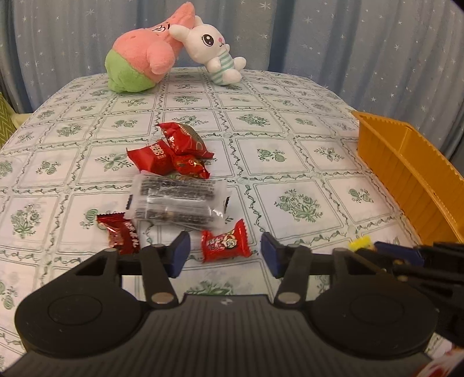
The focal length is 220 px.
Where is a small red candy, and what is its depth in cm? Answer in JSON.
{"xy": [226, 245], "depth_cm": 16.1}
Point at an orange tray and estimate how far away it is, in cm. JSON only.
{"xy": [406, 173], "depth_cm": 21.1}
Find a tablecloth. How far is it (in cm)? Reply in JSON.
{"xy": [290, 162], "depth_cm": 28.0}
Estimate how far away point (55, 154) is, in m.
0.239
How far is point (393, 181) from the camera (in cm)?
24.6
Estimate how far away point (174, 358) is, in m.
0.037
